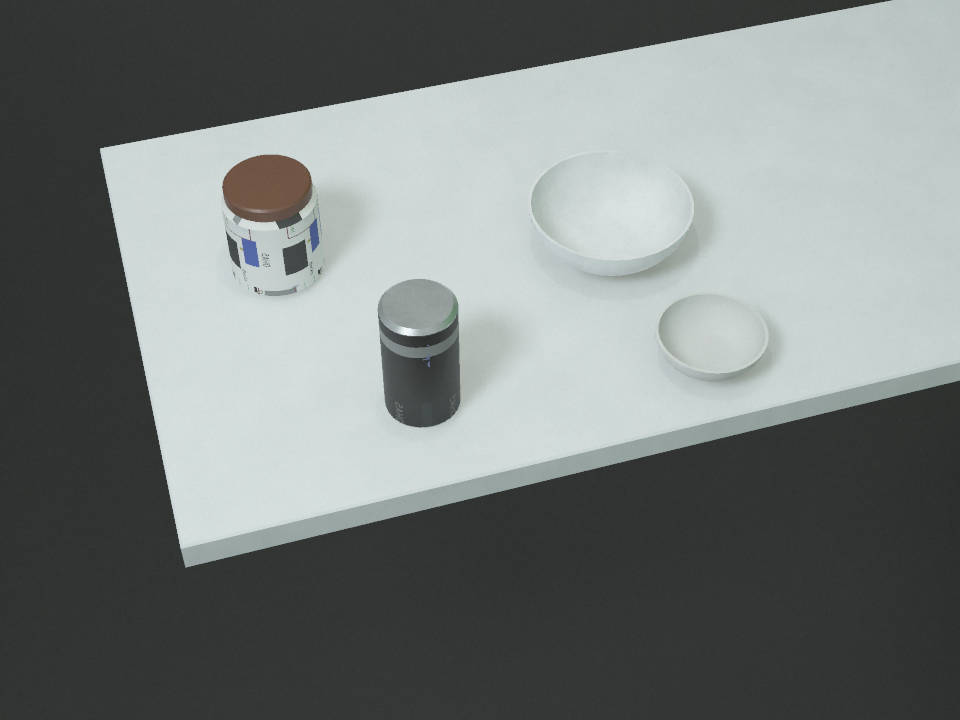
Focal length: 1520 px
(1) How far off is the can located at (420, 352) from whoever took this picture? In metres, please.
Solution: approx. 1.24 m
(2) Give me the depth of the jar located at (272, 225). In metres, please.
Solution: approx. 1.35 m
(3) Tell me if the spot at pixel (415, 395) is beyond 0.96 m from the camera. Yes or no?
Solution: yes
(4) Tell me the distance from the viewpoint to the spot at pixel (423, 682). In metres, please.
Solution: approx. 1.90 m
(5) distance from camera to the spot at pixel (122, 429)? In metres, please.
Solution: approx. 2.18 m
(6) i need the depth for the spot at pixel (295, 585)
In metres, please.
Solution: approx. 2.00 m
(7) Say the depth of the spot at pixel (558, 203). In metres, please.
Solution: approx. 1.48 m
(8) How far are the spot at pixel (673, 224) and the jar located at (272, 225) from each other? In metres, please.
Solution: approx. 0.38 m
